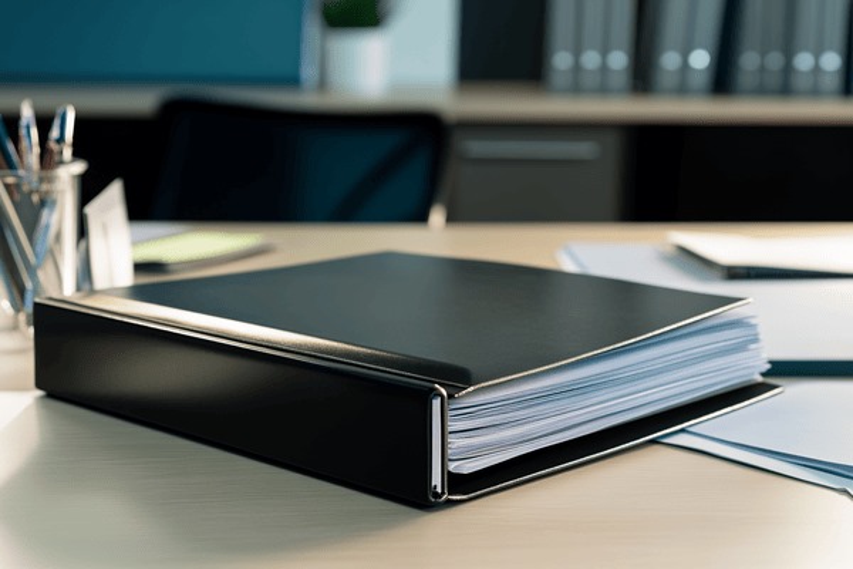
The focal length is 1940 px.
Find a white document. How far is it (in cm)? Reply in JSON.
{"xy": [758, 460], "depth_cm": 98.3}
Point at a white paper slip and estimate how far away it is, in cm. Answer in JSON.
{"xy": [108, 238], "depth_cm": 124.2}
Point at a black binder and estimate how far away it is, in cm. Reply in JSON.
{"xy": [354, 362], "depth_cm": 94.5}
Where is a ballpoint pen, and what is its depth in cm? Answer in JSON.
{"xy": [29, 138], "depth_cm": 122.7}
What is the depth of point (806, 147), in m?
3.06
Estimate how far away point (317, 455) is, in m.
0.95
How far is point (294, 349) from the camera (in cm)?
96.8
